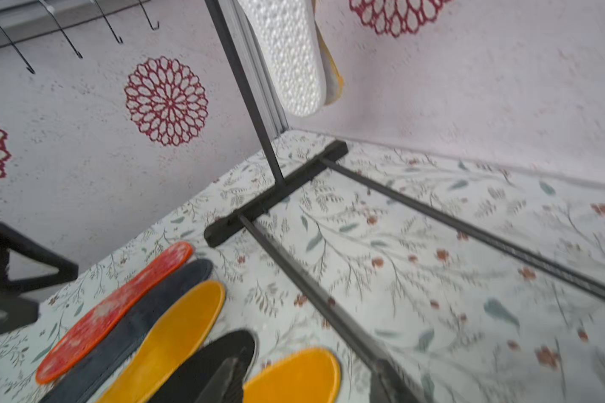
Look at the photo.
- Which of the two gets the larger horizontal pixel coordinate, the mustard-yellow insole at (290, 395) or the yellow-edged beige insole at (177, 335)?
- the mustard-yellow insole
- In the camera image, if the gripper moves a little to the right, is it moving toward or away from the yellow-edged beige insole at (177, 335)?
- away from
